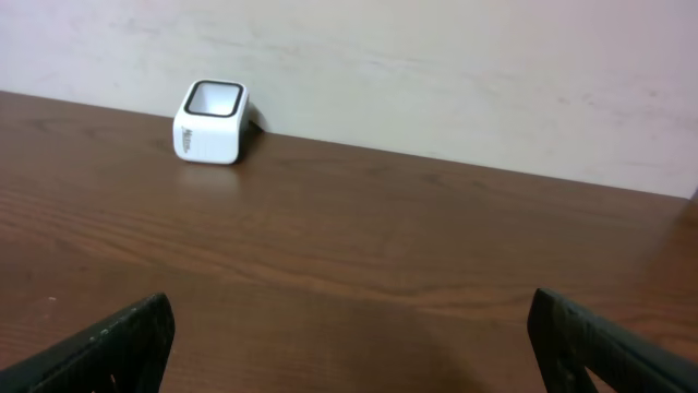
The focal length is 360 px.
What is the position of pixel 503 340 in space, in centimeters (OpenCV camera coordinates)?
(13.2, 12.1, 29.5)

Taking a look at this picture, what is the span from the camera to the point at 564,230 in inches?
18.15

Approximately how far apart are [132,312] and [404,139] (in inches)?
21.83

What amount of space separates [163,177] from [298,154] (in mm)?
195

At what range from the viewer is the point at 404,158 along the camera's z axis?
591 millimetres

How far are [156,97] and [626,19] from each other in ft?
2.404

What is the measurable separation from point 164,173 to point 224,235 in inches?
6.27

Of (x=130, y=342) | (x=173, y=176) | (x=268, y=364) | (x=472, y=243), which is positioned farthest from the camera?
(x=173, y=176)

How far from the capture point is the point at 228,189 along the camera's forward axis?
1.468 ft

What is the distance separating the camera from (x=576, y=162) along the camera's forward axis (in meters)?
0.593

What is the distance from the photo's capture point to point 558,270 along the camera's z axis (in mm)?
388

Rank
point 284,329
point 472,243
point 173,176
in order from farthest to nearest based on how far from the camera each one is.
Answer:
point 173,176 → point 472,243 → point 284,329

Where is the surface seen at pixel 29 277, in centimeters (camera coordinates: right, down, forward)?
(-26.3, 6.9, 29.2)

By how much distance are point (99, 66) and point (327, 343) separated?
609 millimetres

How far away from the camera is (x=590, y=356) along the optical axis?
0.073 metres

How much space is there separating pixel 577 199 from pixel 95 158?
70.1cm

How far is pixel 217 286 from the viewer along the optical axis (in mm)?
309

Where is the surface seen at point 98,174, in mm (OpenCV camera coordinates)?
(-309, -26, 439)

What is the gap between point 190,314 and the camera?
11.03 inches

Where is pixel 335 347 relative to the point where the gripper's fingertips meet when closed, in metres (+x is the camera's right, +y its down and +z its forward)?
(-0.008, 0.082, 0.176)

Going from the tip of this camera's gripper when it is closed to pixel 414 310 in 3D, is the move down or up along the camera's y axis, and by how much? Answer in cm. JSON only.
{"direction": "down", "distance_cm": 6.7}

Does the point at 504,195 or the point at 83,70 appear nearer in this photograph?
the point at 504,195

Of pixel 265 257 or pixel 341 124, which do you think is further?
pixel 341 124

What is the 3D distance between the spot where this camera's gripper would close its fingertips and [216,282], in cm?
25.0

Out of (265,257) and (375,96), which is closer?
(265,257)

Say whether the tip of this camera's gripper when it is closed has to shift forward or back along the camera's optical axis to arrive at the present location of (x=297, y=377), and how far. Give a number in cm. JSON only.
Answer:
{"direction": "forward", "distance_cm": 15.2}

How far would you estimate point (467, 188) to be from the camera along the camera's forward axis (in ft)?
1.740
